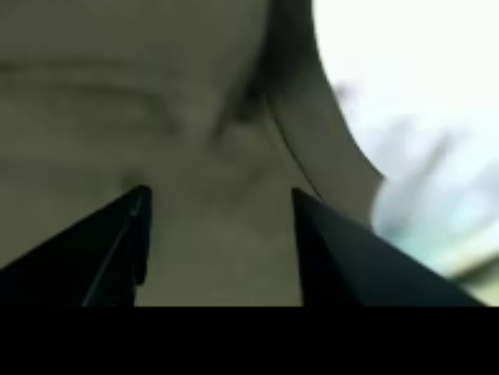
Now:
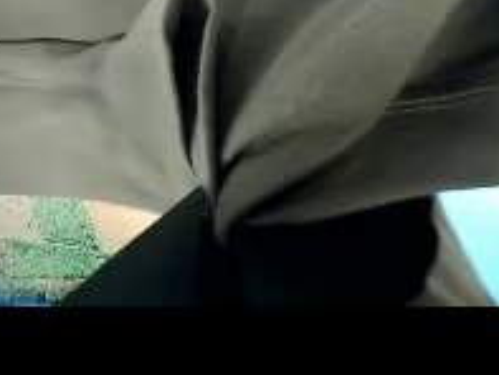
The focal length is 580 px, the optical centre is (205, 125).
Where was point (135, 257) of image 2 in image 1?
on the gripper
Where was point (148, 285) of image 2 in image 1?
on the gripper
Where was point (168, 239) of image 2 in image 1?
on the gripper
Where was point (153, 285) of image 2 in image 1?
on the gripper
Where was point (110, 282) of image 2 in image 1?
on the gripper
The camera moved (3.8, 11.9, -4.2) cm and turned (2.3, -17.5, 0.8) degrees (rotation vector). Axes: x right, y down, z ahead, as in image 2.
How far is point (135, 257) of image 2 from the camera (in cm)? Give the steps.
In image 1: it moves with the camera, so can't triangulate
Depth ≈ 11.9 cm
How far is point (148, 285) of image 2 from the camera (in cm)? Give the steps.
In image 1: it moves with the camera, so can't triangulate
Depth ≈ 10.6 cm
